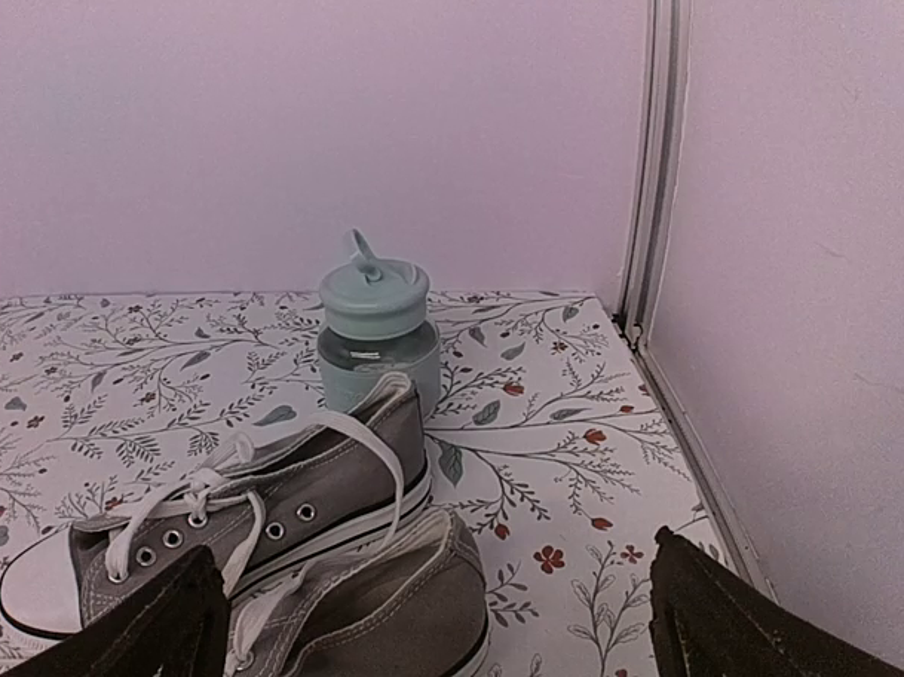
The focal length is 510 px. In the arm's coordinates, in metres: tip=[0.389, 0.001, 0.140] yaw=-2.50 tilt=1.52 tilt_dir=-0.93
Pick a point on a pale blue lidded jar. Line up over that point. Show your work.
Pale blue lidded jar: at (377, 336)
Going straight down, the gripper lands: below the picture
Gap right in the picture ≈ -0.031 m
Gap up in the picture ≈ 0.192 m
Picture right, in the arm's axes = (cos(yaw), sin(yaw)) = (cos(-2.50), sin(-2.50)) = (-0.801, -0.598)
Picture up, in the arm's axes = (-sin(yaw), cos(yaw)) = (0.598, -0.801)
Move = gap right × picture right + gap up × picture up = -0.031 × (-0.801, -0.598) + 0.192 × (0.598, -0.801) = (0.140, -0.135) m
Goal = tip + move = (0.389, 0.001) + (0.140, -0.135) = (0.529, -0.134) m
Length of the move = √(0.140² + (-0.135)²) = 0.194 m
Lined up before moving (within 0.02 m)? 0.194 ≥ 0.02, so no
